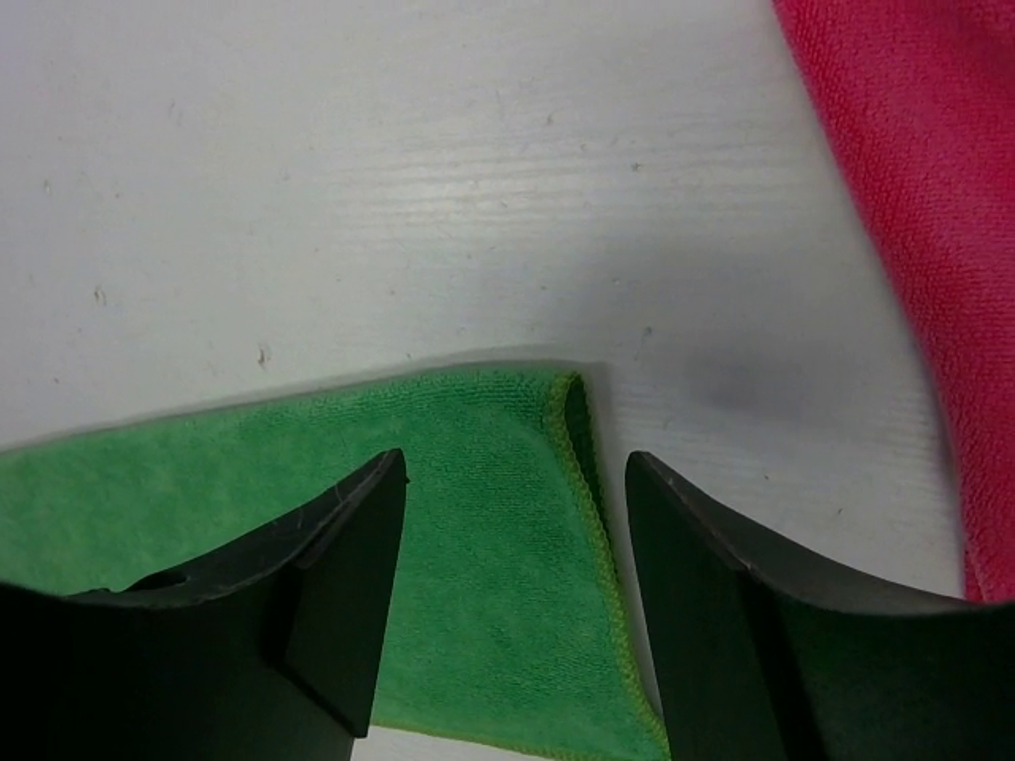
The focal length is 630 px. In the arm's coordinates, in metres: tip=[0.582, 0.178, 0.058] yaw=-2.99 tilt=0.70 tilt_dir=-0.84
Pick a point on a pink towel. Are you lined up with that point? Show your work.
Pink towel: at (911, 78)
Going straight down, the gripper lands at: (562, 423)
Offset right in the image ~ 0.073 m
Offset up in the image ~ 0.084 m
Image right, in the arm's axes = (cos(yaw), sin(yaw)) = (cos(-2.99), sin(-2.99)) = (-0.989, -0.151)
Image up, in the arm's axes = (-sin(yaw), cos(yaw)) = (0.151, -0.989)
Move = offset right * image right + offset up * image up = 0.073 * (-0.989, -0.151) + 0.084 * (0.151, -0.989) = (-0.060, -0.094) m
New position = tip + move = (0.582, 0.178) + (-0.060, -0.094) = (0.522, 0.084) m
Length of the move = sqrt((-0.060)**2 + (-0.094)**2) = 0.112 m
Lined up (within 0.02 m)? 0.112 >= 0.02, so no
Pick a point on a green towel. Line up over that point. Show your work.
Green towel: at (505, 646)
Going straight down, the gripper lands at: (562, 423)
Offset right in the image ~ -0.023 m
Offset up in the image ~ -0.092 m
Image right, in the arm's axes = (cos(yaw), sin(yaw)) = (cos(-2.99), sin(-2.99)) = (-0.989, -0.151)
Image up, in the arm's axes = (-sin(yaw), cos(yaw)) = (0.151, -0.989)
Move = offset right * image right + offset up * image up = -0.023 * (-0.989, -0.151) + (-0.092) * (0.151, -0.989) = (0.009, 0.094) m
New position = tip + move = (0.582, 0.178) + (0.009, 0.094) = (0.591, 0.272) m
Length of the move = sqrt(0.009**2 + 0.094**2) = 0.094 m
Lined up to begin with (within 0.02 m)? 0.094 >= 0.02, so no
